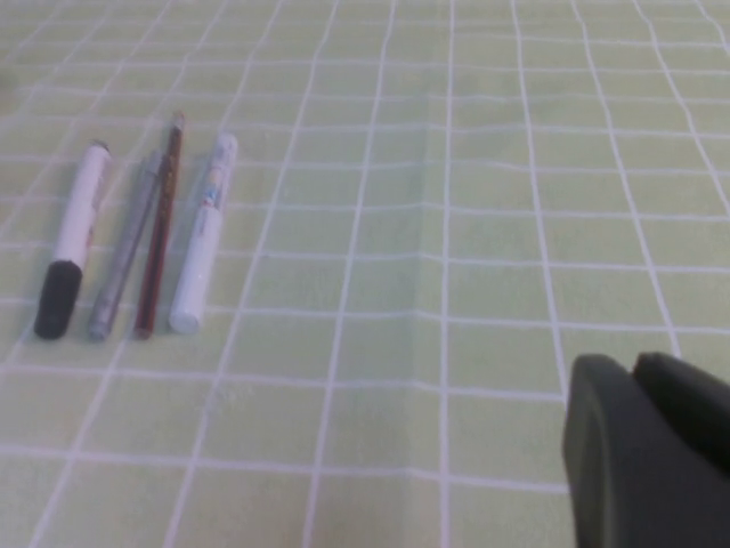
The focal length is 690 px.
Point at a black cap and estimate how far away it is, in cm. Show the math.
Pixel: (62, 284)
Endpoints: (41, 296), (75, 304)
Apparent size = √((75 - 41)² + (304 - 296)²) = 35 px
Physical size ≈ 1.5 cm
Depth = focal length × physical size / apparent size = 690 × 1.5 / 35 = 29.6 cm
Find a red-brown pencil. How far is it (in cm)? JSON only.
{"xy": [171, 164], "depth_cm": 40.7}
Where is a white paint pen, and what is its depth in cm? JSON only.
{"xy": [188, 303], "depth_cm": 31.5}
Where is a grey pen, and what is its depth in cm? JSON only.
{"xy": [110, 296], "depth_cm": 32.6}
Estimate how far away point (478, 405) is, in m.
0.277
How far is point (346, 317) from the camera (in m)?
0.317
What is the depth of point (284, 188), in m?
0.393
